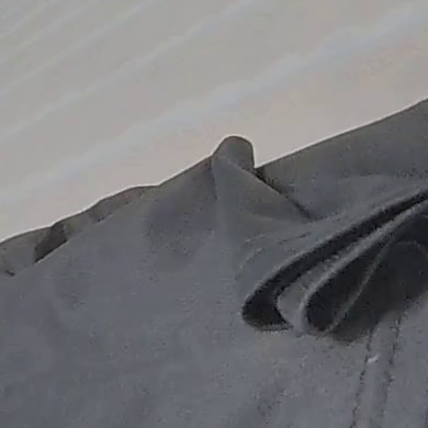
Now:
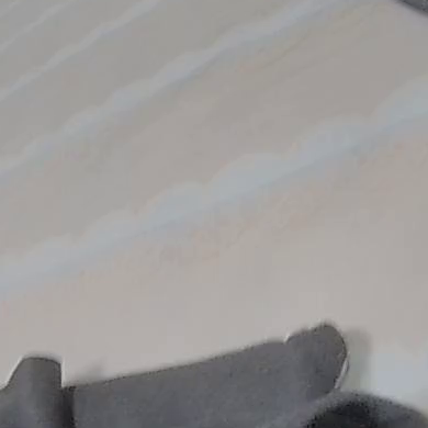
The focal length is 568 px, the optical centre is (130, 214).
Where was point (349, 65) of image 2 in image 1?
out of view
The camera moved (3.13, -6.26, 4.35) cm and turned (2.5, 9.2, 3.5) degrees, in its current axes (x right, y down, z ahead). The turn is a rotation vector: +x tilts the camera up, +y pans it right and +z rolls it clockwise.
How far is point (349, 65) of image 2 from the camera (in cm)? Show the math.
Same point in image 1: out of view, so can't triangulate
Estimated depth: about 18.3 cm
